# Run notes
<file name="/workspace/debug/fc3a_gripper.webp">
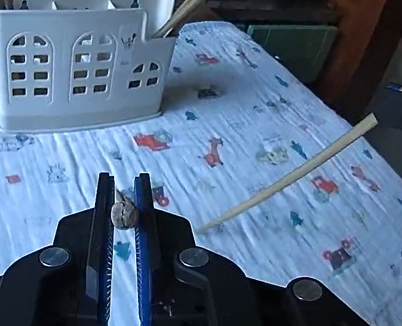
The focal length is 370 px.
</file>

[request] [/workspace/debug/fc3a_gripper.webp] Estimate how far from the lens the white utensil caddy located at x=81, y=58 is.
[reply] Roughly 12.8 inches from the viewpoint.
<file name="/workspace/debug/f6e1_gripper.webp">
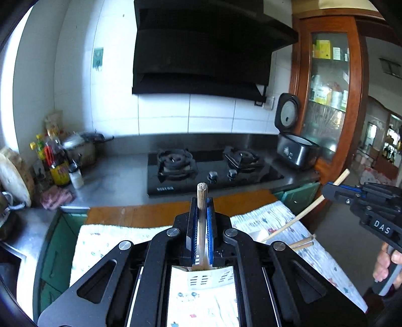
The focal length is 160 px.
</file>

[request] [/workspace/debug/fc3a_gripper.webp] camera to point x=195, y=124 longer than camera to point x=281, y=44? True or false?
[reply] false
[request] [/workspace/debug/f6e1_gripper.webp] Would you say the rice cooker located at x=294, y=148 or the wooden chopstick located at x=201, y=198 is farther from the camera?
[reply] The rice cooker is the farther one.
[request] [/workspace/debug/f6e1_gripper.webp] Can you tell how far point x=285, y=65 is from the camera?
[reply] Its depth is about 38.3 inches.
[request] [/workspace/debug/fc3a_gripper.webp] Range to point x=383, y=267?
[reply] About 14.0 inches from the camera.
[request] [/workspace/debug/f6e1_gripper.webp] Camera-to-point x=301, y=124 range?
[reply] It's roughly 41.7 inches from the lens.
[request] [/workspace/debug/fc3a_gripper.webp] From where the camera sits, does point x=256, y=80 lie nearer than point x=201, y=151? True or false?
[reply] false
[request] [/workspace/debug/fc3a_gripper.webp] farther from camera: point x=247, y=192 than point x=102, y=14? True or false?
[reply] true
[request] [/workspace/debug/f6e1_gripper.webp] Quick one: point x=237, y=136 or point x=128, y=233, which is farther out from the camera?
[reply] The farther one is point x=237, y=136.
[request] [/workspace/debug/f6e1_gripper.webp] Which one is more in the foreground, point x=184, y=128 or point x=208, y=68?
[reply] Should be point x=208, y=68.
